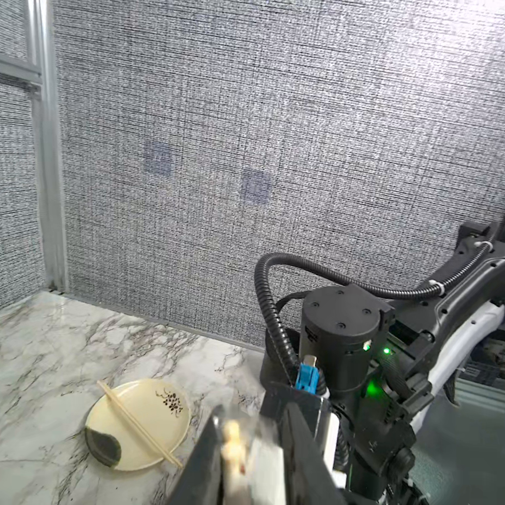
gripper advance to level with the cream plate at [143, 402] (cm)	25.4
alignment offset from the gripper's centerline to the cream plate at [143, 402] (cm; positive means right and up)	(-17.7, -32.5)
